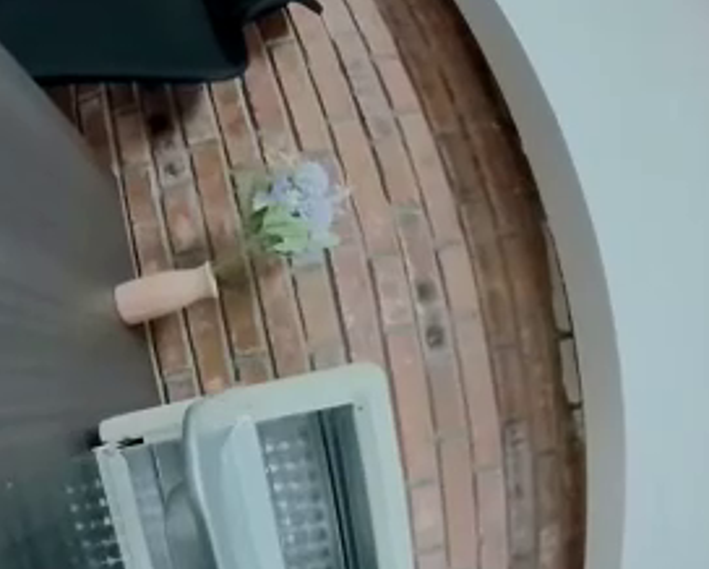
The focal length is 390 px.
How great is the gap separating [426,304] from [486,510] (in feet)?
1.163

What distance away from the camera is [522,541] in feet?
1.983

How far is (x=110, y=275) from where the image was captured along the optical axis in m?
0.465

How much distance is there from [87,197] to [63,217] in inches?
3.80

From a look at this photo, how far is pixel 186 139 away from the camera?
65.1cm

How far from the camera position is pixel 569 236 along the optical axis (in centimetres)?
64.8

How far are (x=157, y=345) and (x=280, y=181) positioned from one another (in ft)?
1.002

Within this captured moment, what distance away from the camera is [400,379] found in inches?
24.50

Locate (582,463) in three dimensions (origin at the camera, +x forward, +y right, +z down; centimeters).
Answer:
(65.8, 42.8, 28.2)

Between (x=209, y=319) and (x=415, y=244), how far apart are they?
34.8 cm

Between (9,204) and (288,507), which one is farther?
(288,507)

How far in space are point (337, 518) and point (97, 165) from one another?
0.628 meters

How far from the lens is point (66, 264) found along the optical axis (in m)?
0.344

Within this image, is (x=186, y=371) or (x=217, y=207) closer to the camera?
(x=186, y=371)

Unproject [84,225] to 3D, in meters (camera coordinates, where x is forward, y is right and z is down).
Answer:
(0.417, -0.309, -0.092)

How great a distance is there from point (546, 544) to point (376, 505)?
53.0 centimetres

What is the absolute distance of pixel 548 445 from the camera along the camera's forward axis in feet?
2.135

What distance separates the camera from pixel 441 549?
57.2 centimetres

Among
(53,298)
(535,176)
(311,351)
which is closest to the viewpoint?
(53,298)

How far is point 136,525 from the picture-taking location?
0.258 meters

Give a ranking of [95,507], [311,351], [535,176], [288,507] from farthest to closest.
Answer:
[535,176], [311,351], [288,507], [95,507]

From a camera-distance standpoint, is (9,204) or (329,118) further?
(329,118)

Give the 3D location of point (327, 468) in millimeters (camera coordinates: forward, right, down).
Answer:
(524, -29, 257)
